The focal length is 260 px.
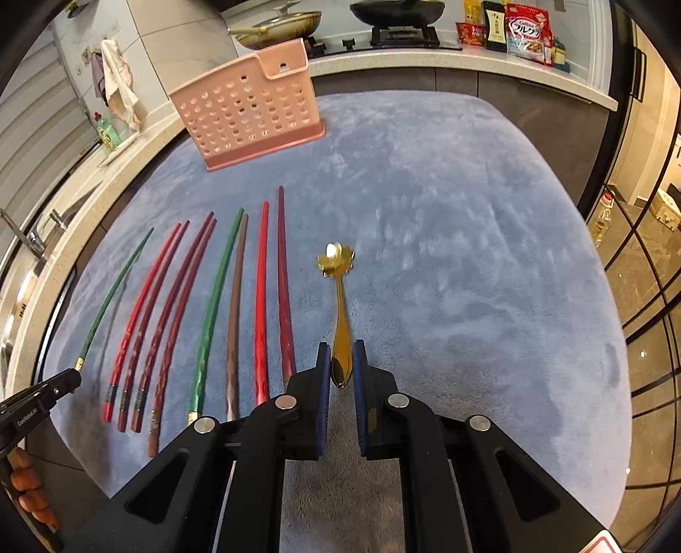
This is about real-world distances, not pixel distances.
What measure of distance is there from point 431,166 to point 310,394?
0.250m

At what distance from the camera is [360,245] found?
0.203 meters

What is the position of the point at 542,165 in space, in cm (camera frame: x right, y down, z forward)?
(24.3, -14.6, 22.5)

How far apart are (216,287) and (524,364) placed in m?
0.236

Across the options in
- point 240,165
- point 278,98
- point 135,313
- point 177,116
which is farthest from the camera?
point 177,116

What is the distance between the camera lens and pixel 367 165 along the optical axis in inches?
10.34

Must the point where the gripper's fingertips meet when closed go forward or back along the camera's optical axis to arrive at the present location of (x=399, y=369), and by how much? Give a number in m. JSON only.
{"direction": "forward", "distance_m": 0.019}

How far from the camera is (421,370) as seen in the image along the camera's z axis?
0.145 metres

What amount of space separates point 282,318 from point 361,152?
0.215 metres

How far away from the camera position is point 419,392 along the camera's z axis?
0.454ft

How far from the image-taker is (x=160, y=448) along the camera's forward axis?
0.447ft

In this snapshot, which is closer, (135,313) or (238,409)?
(238,409)

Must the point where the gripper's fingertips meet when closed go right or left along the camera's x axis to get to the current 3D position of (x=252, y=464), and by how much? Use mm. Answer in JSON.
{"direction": "left", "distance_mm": 23}

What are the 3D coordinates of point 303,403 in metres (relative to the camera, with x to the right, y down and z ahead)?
(-0.013, 0.039, 0.081)

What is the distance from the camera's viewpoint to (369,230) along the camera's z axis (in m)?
0.209

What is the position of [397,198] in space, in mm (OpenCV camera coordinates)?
(50, -79, 225)

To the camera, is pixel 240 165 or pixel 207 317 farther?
pixel 240 165

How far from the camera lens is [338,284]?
186 millimetres

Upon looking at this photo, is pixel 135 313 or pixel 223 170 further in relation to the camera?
pixel 223 170

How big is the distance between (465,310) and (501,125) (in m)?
0.326

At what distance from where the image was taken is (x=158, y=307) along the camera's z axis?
0.210 meters

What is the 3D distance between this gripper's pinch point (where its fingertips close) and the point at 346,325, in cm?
3.9

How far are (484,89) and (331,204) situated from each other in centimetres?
66.1

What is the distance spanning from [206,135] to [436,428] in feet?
1.311

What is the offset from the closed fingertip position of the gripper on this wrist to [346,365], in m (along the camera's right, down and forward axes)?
(0.001, 0.009, 0.017)

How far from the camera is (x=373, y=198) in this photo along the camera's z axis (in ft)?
0.757

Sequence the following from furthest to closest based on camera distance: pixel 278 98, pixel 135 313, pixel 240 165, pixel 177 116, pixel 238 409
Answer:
pixel 177 116, pixel 240 165, pixel 278 98, pixel 135 313, pixel 238 409
